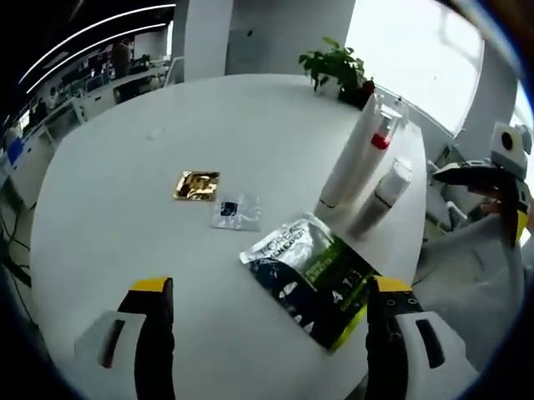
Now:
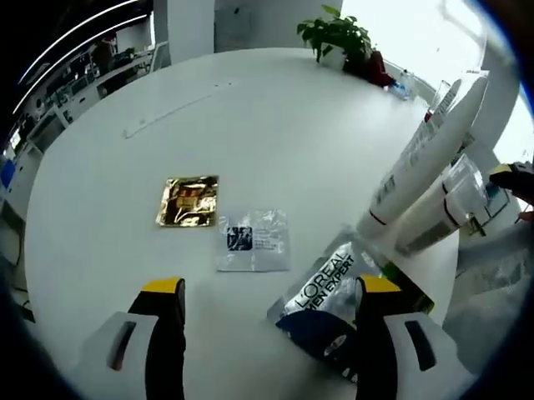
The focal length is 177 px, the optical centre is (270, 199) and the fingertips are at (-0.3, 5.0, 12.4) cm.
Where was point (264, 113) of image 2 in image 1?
[259, 132]
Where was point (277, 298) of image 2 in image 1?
[248, 247]
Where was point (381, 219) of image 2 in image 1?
[327, 203]
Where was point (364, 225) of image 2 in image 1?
[318, 210]
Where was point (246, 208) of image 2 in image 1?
[237, 192]
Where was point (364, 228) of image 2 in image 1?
[317, 212]
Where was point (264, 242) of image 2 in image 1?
[244, 213]
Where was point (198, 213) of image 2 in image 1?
[203, 193]
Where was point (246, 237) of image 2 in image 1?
[233, 208]
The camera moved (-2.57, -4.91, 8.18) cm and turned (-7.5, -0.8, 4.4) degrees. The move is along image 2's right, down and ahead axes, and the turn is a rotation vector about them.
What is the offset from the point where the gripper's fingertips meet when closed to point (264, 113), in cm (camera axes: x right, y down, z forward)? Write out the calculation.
In image 1: (259, 132)
Lens distortion: too large to triangulate
Estimated depth ≈ 28.2 cm
Right of the camera ≈ -1.2 cm
Down from the camera ≈ -15.0 cm
From the fingertips = (right, down, depth) - fingertips = (-1.2, -15.0, 28.2) - (-0.3, 5.0, 12.4) = (-0.9, -20.0, 15.8) cm
Between the fingers? no
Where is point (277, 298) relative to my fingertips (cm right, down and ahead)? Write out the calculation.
In image 1: (248, 247)
Lens distortion: too large to triangulate
Estimated depth ≈ 13.0 cm
Right of the camera ≈ 0.6 cm
Down from the camera ≈ 8.2 cm
From the fingertips = (right, down, depth) - fingertips = (0.6, 8.2, 13.0) - (-0.3, 5.0, 12.4) = (0.9, 3.2, 0.6) cm
Between the fingers? no
